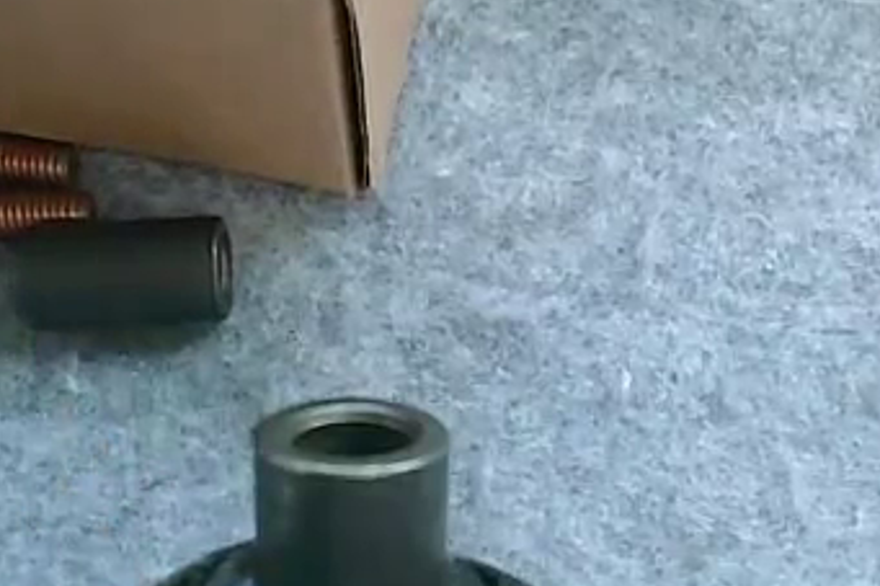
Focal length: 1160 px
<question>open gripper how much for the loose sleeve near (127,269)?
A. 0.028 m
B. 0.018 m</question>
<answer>B</answer>
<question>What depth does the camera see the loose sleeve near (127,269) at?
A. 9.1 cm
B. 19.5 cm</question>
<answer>B</answer>
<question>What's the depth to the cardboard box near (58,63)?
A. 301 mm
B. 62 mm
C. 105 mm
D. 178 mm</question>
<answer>D</answer>
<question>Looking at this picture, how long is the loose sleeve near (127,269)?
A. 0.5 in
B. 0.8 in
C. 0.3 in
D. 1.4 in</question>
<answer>D</answer>
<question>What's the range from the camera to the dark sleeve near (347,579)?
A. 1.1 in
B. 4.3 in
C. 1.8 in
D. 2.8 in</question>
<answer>B</answer>
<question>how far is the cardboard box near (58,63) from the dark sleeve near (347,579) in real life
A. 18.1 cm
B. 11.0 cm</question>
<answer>B</answer>
